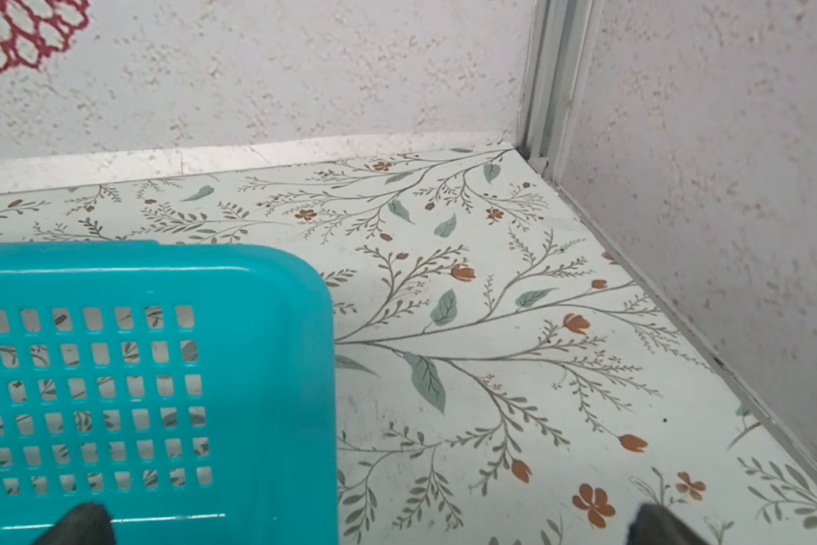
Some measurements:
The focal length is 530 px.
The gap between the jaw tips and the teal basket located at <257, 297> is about 4 inches.
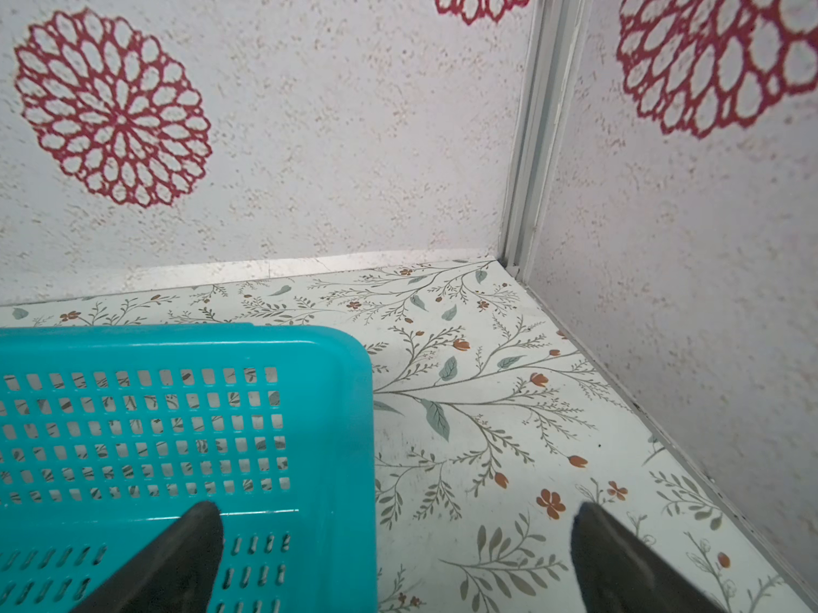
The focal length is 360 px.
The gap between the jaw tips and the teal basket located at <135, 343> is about 6 inches.
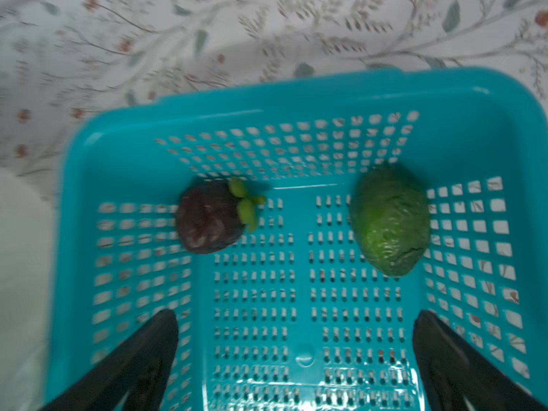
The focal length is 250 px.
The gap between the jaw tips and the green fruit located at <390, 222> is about 4 inches.
